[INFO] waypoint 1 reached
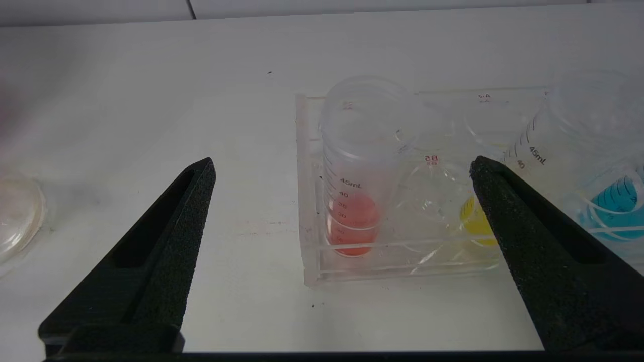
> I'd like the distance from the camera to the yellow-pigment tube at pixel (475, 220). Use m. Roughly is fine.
0.19 metres
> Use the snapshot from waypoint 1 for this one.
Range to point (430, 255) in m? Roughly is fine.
0.20 metres
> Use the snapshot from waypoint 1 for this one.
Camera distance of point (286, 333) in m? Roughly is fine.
0.18 metres
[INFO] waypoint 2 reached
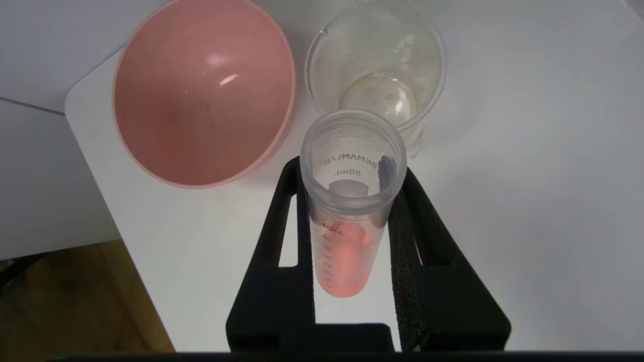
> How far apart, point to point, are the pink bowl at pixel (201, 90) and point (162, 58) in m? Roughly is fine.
0.04 metres
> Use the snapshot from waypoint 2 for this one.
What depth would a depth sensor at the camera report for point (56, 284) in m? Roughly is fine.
1.28 metres
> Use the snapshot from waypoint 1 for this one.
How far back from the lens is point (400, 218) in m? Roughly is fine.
0.21 metres
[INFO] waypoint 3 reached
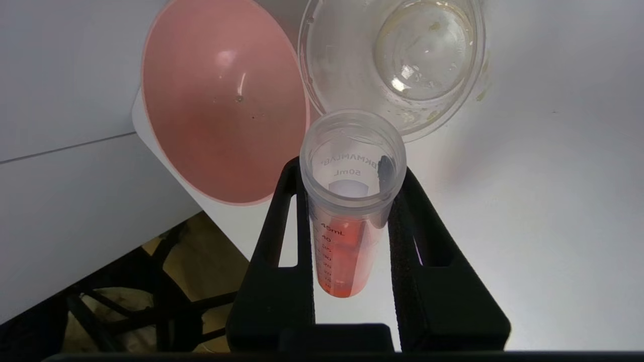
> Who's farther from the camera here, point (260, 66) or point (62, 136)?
Point (62, 136)
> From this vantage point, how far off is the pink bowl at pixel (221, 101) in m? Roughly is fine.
0.29 metres
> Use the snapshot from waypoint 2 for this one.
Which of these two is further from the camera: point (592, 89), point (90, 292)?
Point (90, 292)
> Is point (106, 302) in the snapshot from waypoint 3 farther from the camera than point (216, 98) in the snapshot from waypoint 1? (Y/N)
Y
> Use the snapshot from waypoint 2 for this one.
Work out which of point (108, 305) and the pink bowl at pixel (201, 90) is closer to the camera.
The pink bowl at pixel (201, 90)
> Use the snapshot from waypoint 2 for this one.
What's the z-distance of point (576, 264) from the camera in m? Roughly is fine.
0.25 metres
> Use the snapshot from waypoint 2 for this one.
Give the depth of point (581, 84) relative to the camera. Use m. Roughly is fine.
0.26 metres
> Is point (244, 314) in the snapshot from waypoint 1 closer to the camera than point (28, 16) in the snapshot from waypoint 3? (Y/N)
Y
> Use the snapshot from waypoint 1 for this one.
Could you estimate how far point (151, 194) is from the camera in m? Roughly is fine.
0.23 metres
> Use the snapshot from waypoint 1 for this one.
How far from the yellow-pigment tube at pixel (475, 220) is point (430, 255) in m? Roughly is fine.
0.03 metres
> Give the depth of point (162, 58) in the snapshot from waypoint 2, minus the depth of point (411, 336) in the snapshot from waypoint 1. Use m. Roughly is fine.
0.09 metres
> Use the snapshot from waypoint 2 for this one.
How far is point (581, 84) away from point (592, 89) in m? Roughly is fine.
0.01 metres
